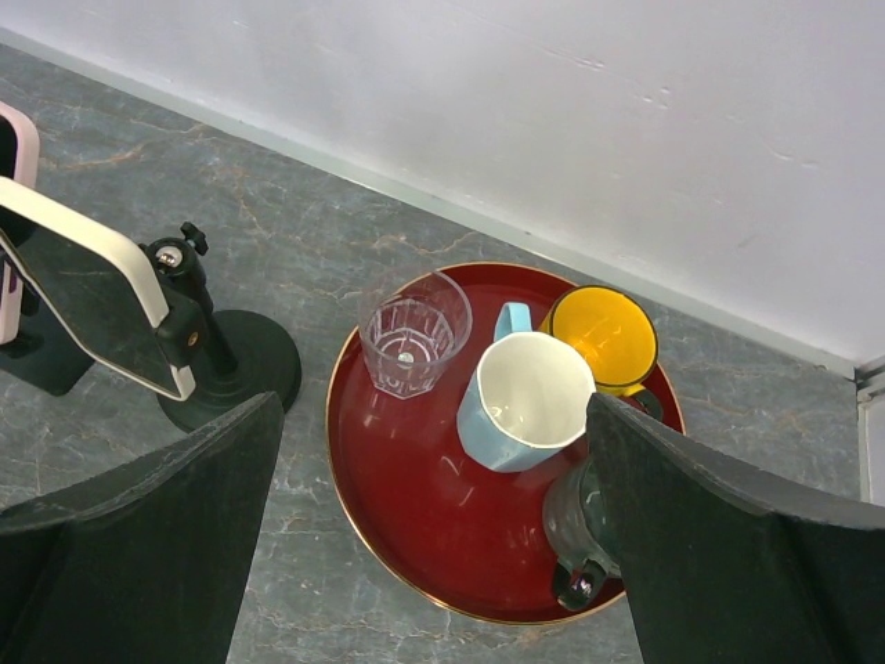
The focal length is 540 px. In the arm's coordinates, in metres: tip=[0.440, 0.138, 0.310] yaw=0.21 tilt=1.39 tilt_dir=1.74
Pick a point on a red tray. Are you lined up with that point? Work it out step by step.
Red tray: at (416, 511)
Going straight down, the gripper lands at: (374, 550)
Error right in the picture: about 0.033 m
Error up in the picture: about 0.032 m
Picture right, in the arm's axes = (cos(yaw), sin(yaw)) = (cos(0.21), sin(0.21)) = (0.978, 0.208)
Picture up, in the arm's axes = (-sin(yaw), cos(yaw)) = (-0.208, 0.978)
Move = error right * picture right + error up * picture up = 0.033 * (0.978, 0.208) + 0.032 * (-0.208, 0.978) = (0.026, 0.038) m
Goal = tip + move = (0.440, 0.138) + (0.026, 0.038) = (0.466, 0.176) m
Length of the move = sqrt(0.026^2 + 0.038^2) = 0.046 m
Lined up (within 0.02 m)? 0.046 >= 0.02, so no
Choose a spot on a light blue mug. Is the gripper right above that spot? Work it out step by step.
Light blue mug: at (527, 400)
Going straight down, the gripper lands at: (374, 550)
Error right in the picture: about 0.114 m
Error up in the picture: about 0.110 m
Picture right, in the arm's axes = (cos(yaw), sin(yaw)) = (cos(0.21), sin(0.21)) = (0.978, 0.208)
Picture up, in the arm's axes = (-sin(yaw), cos(yaw)) = (-0.208, 0.978)
Move = error right * picture right + error up * picture up = 0.114 * (0.978, 0.208) + 0.110 * (-0.208, 0.978) = (0.089, 0.131) m
Goal = tip + move = (0.440, 0.138) + (0.089, 0.131) = (0.529, 0.269) m
Length of the move = sqrt(0.089^2 + 0.131^2) = 0.158 m
Lined up (within 0.02 m)? 0.158 >= 0.02, so no
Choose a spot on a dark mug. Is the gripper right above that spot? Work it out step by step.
Dark mug: at (581, 534)
Going straight down, the gripper lands at: (374, 550)
Error right in the picture: about 0.132 m
Error up in the picture: about 0.004 m
Picture right, in the arm's axes = (cos(yaw), sin(yaw)) = (cos(0.21), sin(0.21)) = (0.978, 0.208)
Picture up, in the arm's axes = (-sin(yaw), cos(yaw)) = (-0.208, 0.978)
Move = error right * picture right + error up * picture up = 0.132 * (0.978, 0.208) + 0.004 * (-0.208, 0.978) = (0.128, 0.031) m
Goal = tip + move = (0.440, 0.138) + (0.128, 0.031) = (0.568, 0.169) m
Length of the move = sqrt(0.128^2 + 0.031^2) = 0.132 m
Lined up (within 0.02 m)? 0.132 >= 0.02, so no
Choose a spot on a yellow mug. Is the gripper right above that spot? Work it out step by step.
Yellow mug: at (603, 338)
Going straight down, the gripper lands at: (374, 550)
Error right in the picture: about 0.184 m
Error up in the picture: about 0.165 m
Picture right, in the arm's axes = (cos(yaw), sin(yaw)) = (cos(0.21), sin(0.21)) = (0.978, 0.208)
Picture up, in the arm's axes = (-sin(yaw), cos(yaw)) = (-0.208, 0.978)
Move = error right * picture right + error up * picture up = 0.184 * (0.978, 0.208) + 0.165 * (-0.208, 0.978) = (0.146, 0.200) m
Goal = tip + move = (0.440, 0.138) + (0.146, 0.200) = (0.586, 0.338) m
Length of the move = sqrt(0.146^2 + 0.200^2) = 0.248 m
Lined up (within 0.02 m)? 0.248 >= 0.02, so no
